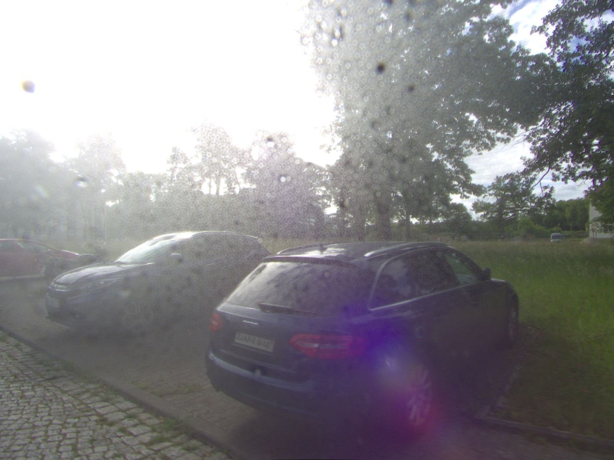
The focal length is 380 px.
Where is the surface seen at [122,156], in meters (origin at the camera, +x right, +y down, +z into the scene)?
(-28.54, -10.98, 59.06)

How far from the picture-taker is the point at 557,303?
19.3 ft

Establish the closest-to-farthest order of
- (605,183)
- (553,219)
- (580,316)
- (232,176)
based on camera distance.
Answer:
(580,316) < (553,219) < (605,183) < (232,176)

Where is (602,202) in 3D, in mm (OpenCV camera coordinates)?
(29454, -2584, 37079)

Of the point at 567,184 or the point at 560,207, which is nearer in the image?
the point at 560,207

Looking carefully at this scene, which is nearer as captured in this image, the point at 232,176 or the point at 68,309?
the point at 68,309

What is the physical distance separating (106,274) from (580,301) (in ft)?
23.0

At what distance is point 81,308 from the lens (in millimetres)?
5470

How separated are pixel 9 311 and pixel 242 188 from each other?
7150cm

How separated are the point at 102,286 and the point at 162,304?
0.93 metres

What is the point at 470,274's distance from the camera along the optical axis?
169 inches

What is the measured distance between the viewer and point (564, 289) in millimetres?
6300

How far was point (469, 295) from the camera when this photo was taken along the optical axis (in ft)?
12.0

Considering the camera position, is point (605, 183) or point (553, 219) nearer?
point (553, 219)

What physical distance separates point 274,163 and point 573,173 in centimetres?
4029

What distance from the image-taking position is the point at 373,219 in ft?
109

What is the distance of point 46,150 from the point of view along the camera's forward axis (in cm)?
5868

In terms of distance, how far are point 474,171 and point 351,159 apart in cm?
972

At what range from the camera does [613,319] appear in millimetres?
4945

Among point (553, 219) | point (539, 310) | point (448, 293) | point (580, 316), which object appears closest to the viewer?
point (448, 293)

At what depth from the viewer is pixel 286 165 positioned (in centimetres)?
5989

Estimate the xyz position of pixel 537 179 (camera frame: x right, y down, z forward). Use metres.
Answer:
(10.66, -2.23, 17.26)

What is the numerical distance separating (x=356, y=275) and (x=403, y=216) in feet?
98.1
